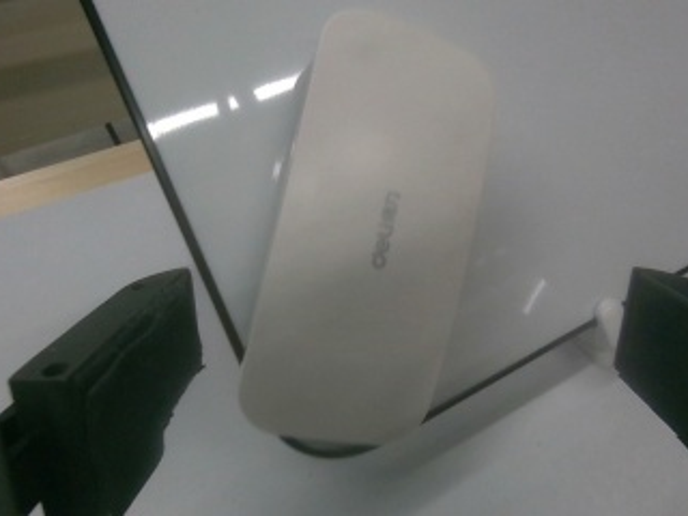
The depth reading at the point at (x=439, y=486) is 7 inches.
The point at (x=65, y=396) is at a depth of 2 inches.
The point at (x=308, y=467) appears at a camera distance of 8 inches.
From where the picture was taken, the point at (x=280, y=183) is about 6 inches away.
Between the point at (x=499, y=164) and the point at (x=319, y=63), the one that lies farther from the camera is the point at (x=499, y=164).
